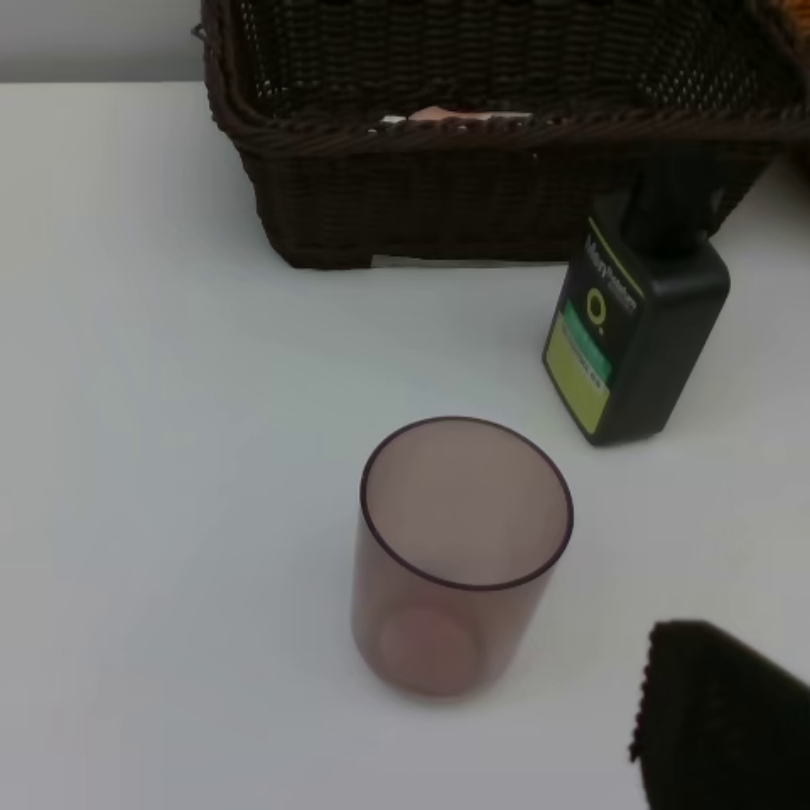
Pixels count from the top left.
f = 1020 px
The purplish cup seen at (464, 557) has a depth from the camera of 396 millimeters.
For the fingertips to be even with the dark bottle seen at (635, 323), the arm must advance 281 millimeters.
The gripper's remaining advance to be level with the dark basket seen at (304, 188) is 379 millimeters.
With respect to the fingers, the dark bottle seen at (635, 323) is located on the right.
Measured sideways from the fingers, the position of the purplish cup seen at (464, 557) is 70 millimeters to the right.
